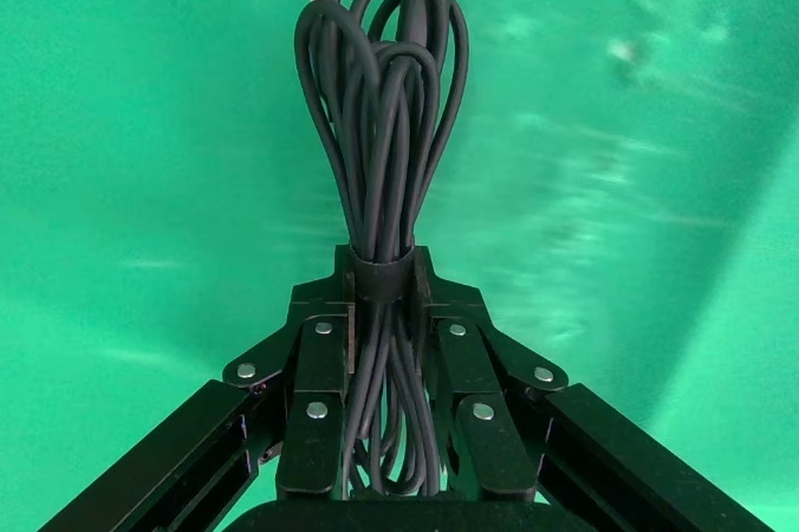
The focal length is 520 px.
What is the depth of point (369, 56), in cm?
12.5
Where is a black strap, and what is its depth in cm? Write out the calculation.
Pixel: (383, 280)
Opposite edges: (355, 275), (410, 275)
Span in the image = 410 - 355 = 55 px
Actual span: about 1.6 cm
Distance = focal length * actual span / span in the image = 520 * 1.6 / 55 = 15.1 cm
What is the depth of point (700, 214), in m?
0.179
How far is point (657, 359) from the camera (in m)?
0.193
